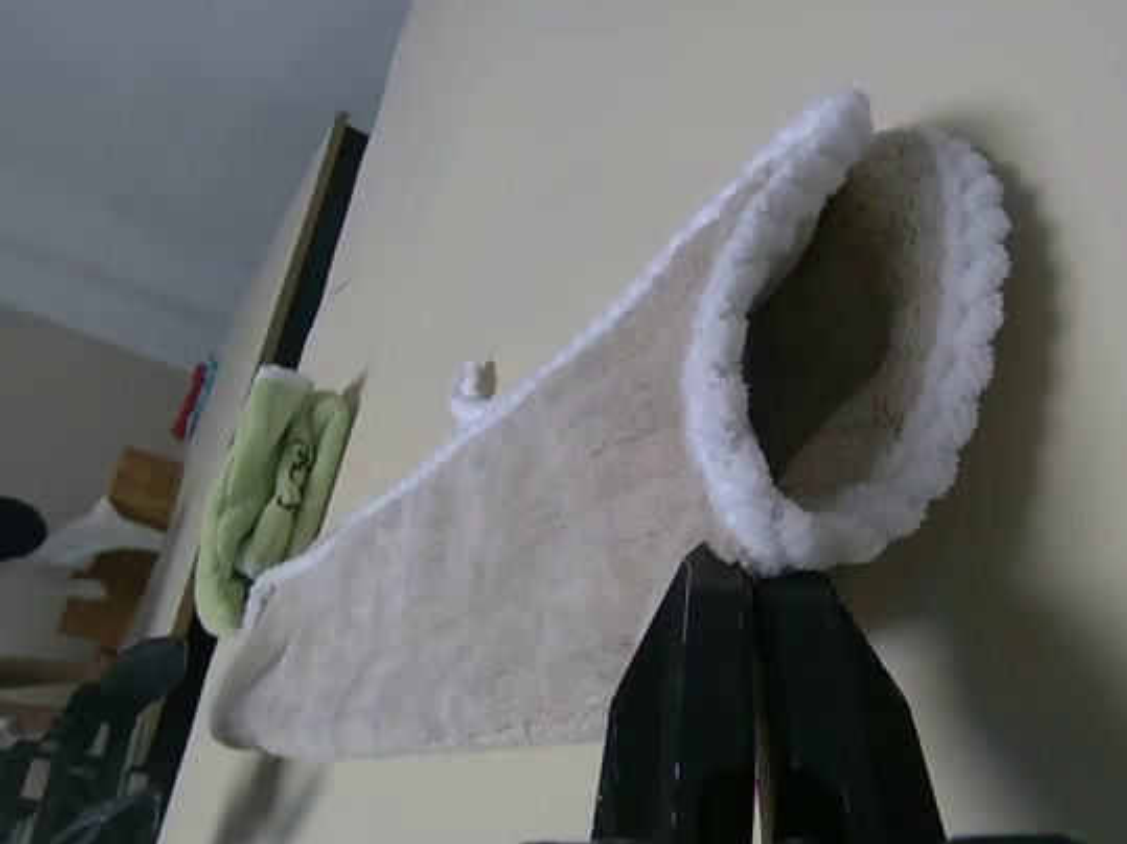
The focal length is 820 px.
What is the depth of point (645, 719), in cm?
9.1
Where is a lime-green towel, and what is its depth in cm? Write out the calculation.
Pixel: (272, 494)
Edge pixels: (219, 633), (312, 385)
Apparent size = √((312 − 219)² + (633 − 385)²) = 265 px
Actual size ≈ 17.4 cm
Distance from the camera = focal length × actual size ÷ apparent size = 820 × 17.4 ÷ 265 = 53.8 cm
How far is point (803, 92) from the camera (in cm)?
21.3
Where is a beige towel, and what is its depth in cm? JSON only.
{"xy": [801, 343], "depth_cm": 15.6}
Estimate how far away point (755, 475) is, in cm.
11.9
